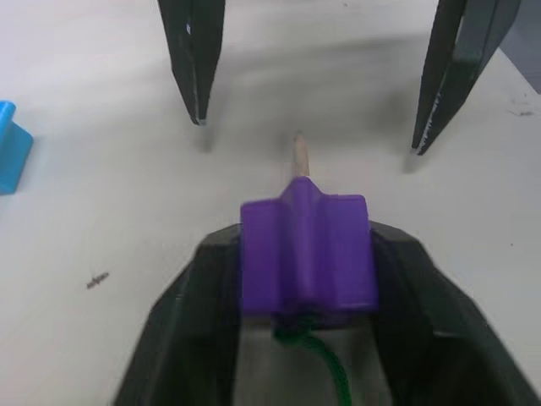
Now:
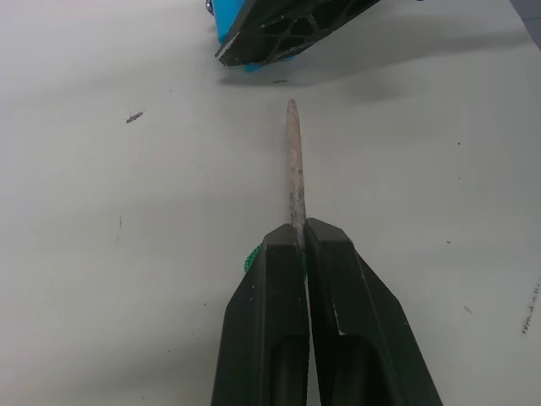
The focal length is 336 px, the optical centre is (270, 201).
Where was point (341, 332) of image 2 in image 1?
on the gripper
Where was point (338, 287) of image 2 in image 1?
on the gripper
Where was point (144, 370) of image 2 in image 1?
out of view
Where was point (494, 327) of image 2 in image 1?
out of view
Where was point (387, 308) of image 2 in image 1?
on the gripper
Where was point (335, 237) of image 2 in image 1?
on the gripper
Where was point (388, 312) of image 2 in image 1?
on the gripper
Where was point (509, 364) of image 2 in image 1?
out of view
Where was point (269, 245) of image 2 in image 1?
on the gripper
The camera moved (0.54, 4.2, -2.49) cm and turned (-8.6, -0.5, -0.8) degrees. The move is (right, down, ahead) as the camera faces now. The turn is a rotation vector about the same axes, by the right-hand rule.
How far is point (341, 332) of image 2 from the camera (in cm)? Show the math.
Match in image 1: it moves with the camera, so can't triangulate
Depth by eye: about 5.9 cm
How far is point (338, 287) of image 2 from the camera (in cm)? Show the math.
Match in image 1: it moves with the camera, so can't triangulate
Depth by eye: about 6.6 cm
